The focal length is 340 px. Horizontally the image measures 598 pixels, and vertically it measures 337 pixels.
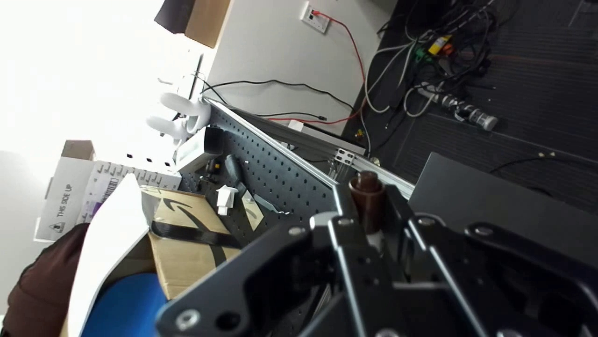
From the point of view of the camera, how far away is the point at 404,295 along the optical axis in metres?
0.092

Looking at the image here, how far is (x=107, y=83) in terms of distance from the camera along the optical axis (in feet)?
3.520

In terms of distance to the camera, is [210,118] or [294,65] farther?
[294,65]

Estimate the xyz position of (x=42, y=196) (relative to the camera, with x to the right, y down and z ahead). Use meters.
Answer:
(-0.752, 0.080, 0.997)

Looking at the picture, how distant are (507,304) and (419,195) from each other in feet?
1.268

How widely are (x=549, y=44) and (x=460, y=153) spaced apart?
39.0 centimetres

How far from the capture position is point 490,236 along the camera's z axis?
0.381 ft

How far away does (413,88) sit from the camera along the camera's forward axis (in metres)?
1.297

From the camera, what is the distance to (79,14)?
0.984 meters

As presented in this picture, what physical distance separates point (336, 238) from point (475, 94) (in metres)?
1.188

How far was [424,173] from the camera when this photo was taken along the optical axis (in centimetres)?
44.9

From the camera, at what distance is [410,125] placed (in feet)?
4.240

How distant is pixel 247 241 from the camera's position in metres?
0.596

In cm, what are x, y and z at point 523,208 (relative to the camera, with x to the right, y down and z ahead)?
(22.8, 4.0, 35.3)

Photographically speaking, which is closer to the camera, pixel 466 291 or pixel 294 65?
pixel 466 291

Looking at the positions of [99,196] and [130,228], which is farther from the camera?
[99,196]

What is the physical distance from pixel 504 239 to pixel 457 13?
4.428 ft

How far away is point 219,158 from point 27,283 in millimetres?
460

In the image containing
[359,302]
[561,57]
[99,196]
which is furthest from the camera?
[561,57]

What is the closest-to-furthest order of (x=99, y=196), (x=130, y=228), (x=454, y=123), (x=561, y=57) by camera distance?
1. (x=130, y=228)
2. (x=99, y=196)
3. (x=561, y=57)
4. (x=454, y=123)

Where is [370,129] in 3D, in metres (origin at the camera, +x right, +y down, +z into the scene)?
(0.287, -0.166, 1.440)

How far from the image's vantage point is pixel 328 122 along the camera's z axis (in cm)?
141.1

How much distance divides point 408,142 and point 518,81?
38.9 centimetres
